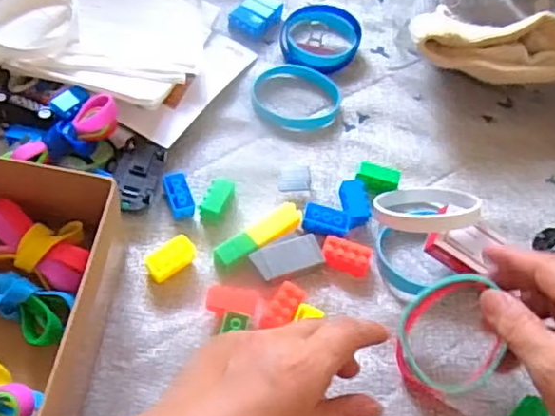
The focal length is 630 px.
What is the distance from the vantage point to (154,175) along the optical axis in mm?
451

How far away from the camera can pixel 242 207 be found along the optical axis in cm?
46.0

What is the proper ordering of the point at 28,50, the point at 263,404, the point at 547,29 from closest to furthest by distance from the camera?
the point at 263,404 → the point at 28,50 → the point at 547,29

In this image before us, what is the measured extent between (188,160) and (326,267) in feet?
0.439

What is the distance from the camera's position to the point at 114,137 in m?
0.464

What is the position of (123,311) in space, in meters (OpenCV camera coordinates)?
(-0.101, 0.068, 0.406)

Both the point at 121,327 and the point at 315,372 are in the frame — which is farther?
the point at 121,327

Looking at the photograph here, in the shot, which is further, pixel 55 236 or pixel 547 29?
pixel 547 29

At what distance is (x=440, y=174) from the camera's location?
49.8cm

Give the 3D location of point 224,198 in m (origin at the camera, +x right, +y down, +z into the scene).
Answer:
(-0.038, -0.006, 0.448)

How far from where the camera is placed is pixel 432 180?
495 mm

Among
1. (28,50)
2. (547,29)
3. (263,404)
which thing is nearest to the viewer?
(263,404)

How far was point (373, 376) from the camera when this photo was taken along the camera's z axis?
0.407 m

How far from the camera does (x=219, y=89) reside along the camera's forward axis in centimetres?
50.8

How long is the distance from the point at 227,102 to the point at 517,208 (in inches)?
9.40

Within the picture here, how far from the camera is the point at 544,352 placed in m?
0.325

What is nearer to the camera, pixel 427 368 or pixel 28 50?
pixel 427 368

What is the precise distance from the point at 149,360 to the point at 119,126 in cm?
17.7

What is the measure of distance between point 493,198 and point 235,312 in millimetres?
225

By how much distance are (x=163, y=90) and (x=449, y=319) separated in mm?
263

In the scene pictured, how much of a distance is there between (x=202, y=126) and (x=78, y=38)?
11.9 centimetres

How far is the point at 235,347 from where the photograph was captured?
1.041 ft

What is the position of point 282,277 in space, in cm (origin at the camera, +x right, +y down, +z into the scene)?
(0.3, 4.7, 42.2)
